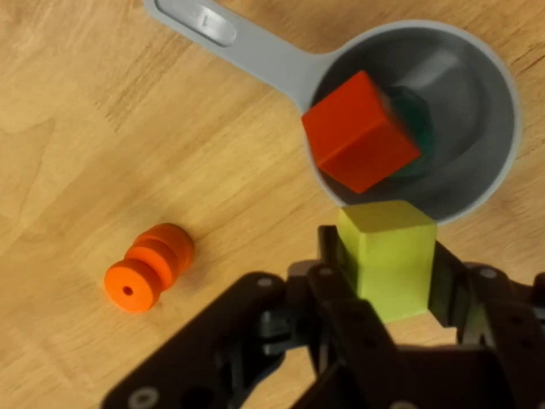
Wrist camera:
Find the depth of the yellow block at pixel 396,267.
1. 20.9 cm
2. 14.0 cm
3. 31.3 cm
2. 14.0 cm
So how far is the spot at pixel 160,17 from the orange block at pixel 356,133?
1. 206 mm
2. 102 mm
2. 102 mm
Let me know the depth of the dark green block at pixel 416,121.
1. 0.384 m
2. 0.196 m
2. 0.196 m
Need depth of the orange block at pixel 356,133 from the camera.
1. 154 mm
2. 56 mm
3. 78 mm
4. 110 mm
1. 154 mm
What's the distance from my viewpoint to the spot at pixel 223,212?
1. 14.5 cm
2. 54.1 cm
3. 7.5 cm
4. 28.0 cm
4. 28.0 cm
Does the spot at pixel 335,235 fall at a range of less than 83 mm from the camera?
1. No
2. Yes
1. No
